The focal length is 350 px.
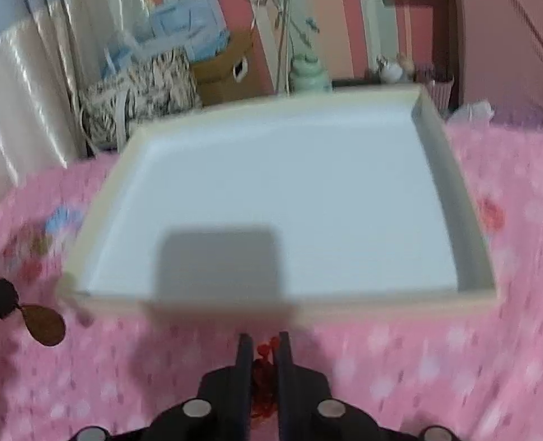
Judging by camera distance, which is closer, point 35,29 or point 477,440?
point 477,440

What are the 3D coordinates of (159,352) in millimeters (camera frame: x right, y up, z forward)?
(-81, -95, 228)

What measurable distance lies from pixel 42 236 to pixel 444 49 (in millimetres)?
1007

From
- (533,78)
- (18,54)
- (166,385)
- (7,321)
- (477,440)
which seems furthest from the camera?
(533,78)

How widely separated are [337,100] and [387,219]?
0.495ft

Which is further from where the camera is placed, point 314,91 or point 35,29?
point 314,91

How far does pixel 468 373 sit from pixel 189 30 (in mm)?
916

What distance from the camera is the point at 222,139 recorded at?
14.82 inches

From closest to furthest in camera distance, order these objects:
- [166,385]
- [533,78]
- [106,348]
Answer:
[166,385] < [106,348] < [533,78]

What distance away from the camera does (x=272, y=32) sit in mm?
865

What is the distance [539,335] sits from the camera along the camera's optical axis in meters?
0.167

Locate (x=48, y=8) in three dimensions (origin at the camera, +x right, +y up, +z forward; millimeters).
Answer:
(-395, 398, 440)

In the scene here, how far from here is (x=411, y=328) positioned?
20.1cm

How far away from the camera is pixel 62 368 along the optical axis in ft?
0.760

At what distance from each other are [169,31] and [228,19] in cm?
16.6

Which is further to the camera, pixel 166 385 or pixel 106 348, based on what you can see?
pixel 106 348

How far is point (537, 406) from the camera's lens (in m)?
0.139

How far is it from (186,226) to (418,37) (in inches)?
33.56

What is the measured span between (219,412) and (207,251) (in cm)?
21.3

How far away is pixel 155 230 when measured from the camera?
1.024ft

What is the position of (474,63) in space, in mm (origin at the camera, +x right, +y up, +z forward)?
(482, 386, 661)

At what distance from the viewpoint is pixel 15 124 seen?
45.4 centimetres

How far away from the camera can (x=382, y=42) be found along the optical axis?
32.67 inches
